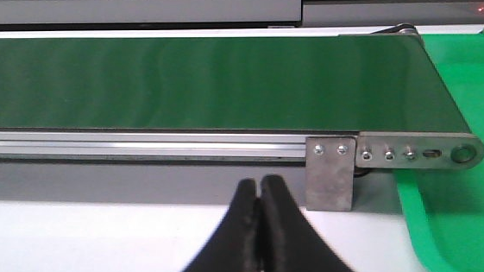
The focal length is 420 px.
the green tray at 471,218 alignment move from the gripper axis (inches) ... 6 to the right; 5 down
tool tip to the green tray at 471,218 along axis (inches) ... 6
